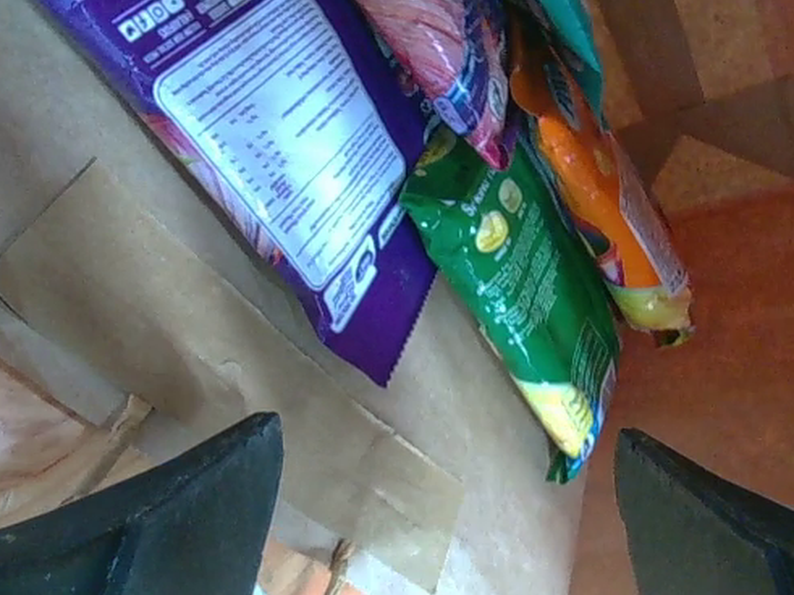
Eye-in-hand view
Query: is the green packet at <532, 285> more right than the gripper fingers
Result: yep
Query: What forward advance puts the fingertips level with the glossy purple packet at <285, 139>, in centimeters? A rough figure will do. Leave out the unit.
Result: 6
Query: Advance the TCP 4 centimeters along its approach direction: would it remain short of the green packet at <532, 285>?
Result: yep
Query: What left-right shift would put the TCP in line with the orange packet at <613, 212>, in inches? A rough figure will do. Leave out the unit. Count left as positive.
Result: -2
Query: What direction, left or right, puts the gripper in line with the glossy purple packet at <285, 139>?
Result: left
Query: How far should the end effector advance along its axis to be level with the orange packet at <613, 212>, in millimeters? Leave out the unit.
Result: 105
